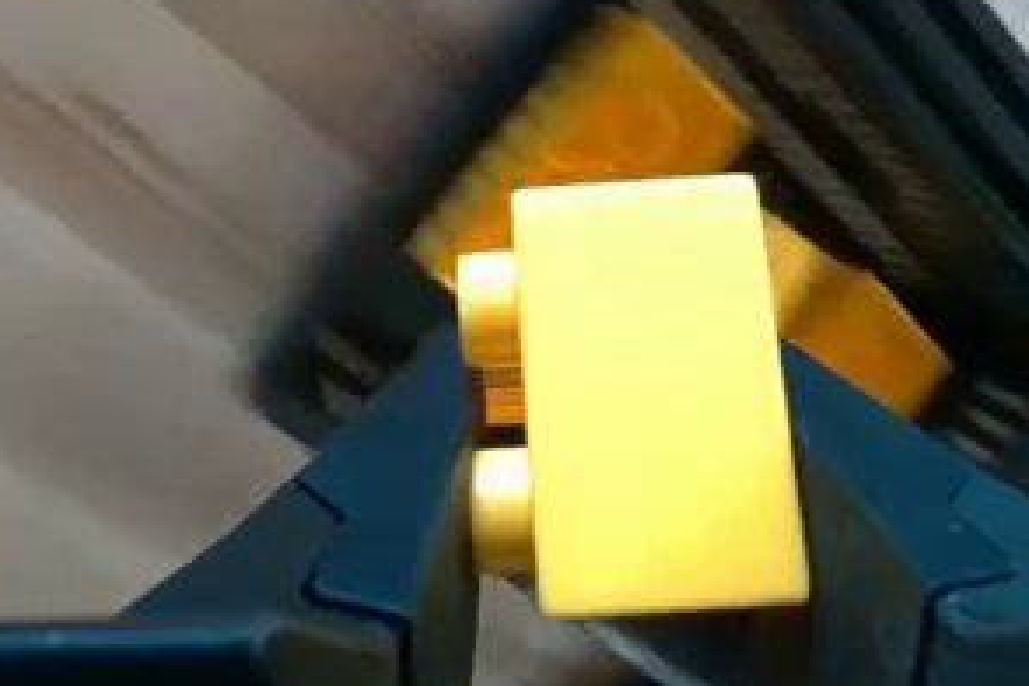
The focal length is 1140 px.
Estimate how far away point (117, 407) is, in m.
0.221
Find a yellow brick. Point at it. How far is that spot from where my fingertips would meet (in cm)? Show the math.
Where the fingertips would meet: at (601, 383), depth ≈ 10.9 cm
Yellow brick: at (656, 344), depth ≈ 8.7 cm
Ahead = object depth − fingertip depth = 8.7 − 10.9 = -2.2 cm
Right of the fingertips ≈ 0.2 cm
Down from the fingertips ≈ -0.7 cm
Straight-line distance = √(ahead² + right² + down²) = √((-2.2)² + 0.2² + (-0.7)²) = 2.3 cm
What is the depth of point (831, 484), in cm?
7.5
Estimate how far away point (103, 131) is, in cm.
21.0
